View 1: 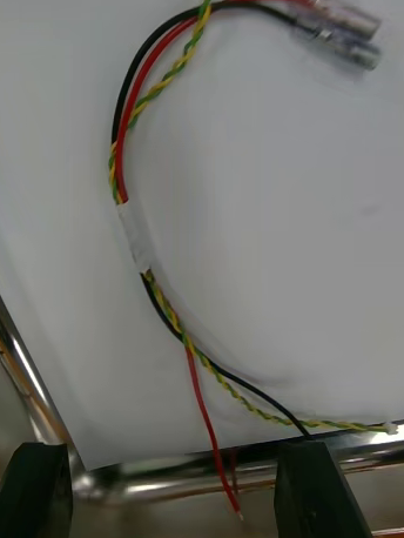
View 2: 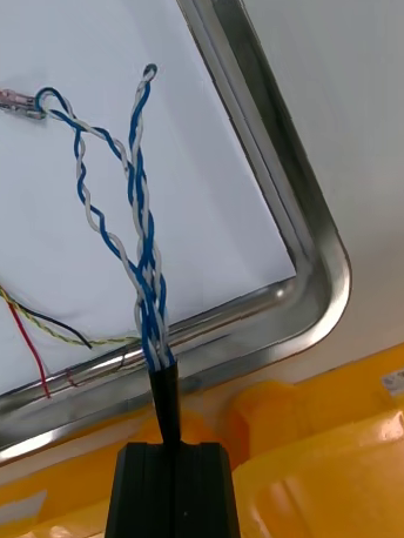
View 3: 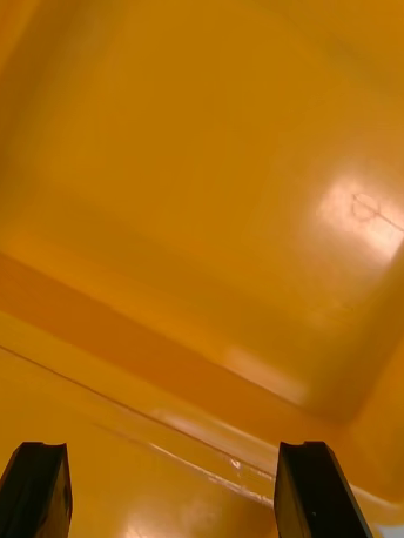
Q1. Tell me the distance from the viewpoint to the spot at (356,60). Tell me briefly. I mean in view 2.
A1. The spot at (356,60) sits about 222mm away.

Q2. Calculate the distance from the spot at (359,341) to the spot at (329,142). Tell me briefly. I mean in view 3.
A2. Roughly 133mm.

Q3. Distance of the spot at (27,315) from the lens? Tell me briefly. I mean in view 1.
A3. Around 162mm.

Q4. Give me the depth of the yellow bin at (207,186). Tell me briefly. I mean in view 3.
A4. 275mm from the camera.

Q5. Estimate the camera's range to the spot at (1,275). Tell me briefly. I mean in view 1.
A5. Approximately 153mm.

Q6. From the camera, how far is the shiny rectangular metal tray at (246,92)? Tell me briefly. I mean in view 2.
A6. I'd estimate 201mm.

